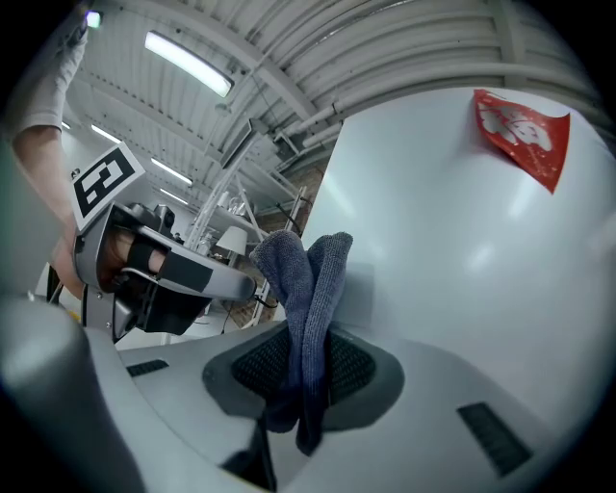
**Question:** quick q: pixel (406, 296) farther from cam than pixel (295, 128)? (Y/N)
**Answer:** N

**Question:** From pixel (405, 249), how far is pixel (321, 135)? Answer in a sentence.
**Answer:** The segment joining pixel (405, 249) and pixel (321, 135) has a length of 59.3 inches.

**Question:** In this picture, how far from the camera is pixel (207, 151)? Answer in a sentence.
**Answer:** From where the picture was taken, pixel (207, 151) is about 79.5 inches away.

